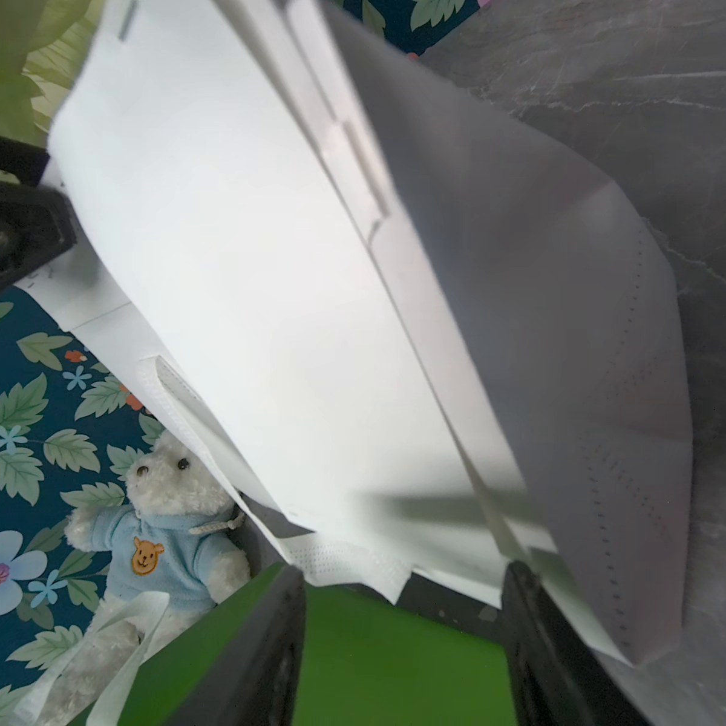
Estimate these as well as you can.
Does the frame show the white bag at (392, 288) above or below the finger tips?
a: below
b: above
b: above
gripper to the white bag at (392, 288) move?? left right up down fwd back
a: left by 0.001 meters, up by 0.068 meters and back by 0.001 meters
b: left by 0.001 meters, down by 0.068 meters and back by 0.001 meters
a: left by 0.001 meters, up by 0.068 meters and back by 0.001 meters
